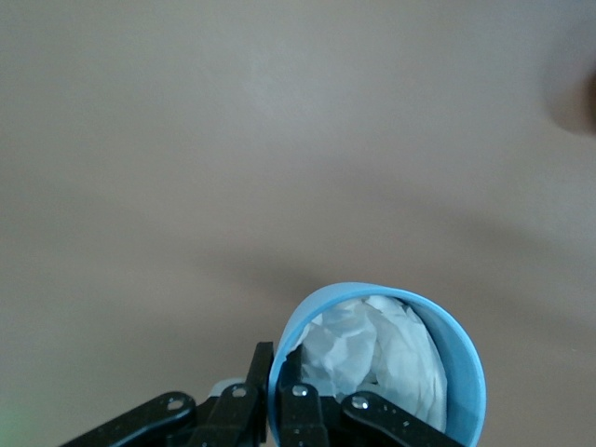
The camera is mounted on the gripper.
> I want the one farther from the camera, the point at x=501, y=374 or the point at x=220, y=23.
the point at x=501, y=374
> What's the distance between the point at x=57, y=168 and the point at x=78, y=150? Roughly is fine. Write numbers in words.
four centimetres
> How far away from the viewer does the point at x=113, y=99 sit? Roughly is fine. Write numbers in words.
forty-two centimetres
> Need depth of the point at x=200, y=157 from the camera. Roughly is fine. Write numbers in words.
forty-four centimetres
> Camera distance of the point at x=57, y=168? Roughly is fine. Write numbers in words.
forty-four centimetres
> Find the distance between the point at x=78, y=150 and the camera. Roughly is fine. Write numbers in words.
forty-three centimetres
